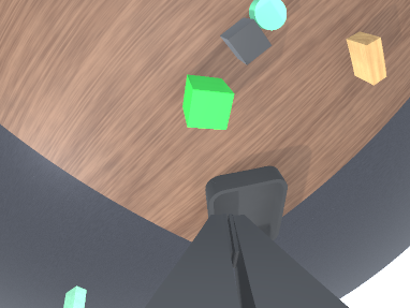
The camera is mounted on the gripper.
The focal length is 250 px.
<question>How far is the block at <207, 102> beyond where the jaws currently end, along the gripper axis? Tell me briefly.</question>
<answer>Along the tool axis, the block at <207, 102> sits beyond the tool tip by 190 millimetres.</answer>
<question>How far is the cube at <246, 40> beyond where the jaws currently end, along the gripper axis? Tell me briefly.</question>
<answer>Along the tool axis, the cube at <246, 40> sits beyond the tool tip by 209 millimetres.</answer>
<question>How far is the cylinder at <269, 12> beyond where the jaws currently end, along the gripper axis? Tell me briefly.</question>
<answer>Along the tool axis, the cylinder at <269, 12> sits beyond the tool tip by 225 millimetres.</answer>
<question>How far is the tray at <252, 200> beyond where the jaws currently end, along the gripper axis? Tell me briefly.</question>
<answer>Along the tool axis, the tray at <252, 200> sits beyond the tool tip by 301 millimetres.</answer>
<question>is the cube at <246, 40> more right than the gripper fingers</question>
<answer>yes</answer>
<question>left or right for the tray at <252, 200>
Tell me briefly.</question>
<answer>With the gripper as reference, the tray at <252, 200> sits to the right.</answer>
